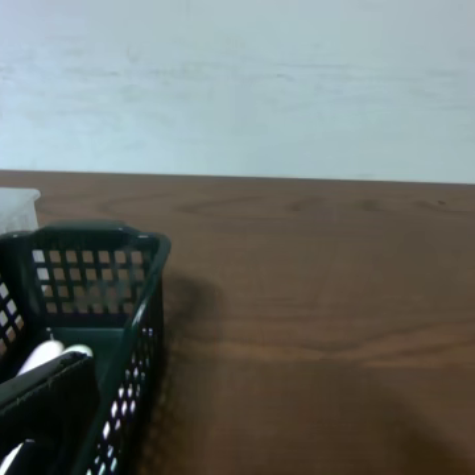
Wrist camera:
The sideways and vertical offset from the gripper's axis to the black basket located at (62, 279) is 18cm left and 9cm down.
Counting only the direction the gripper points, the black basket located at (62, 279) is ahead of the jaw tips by 21cm.
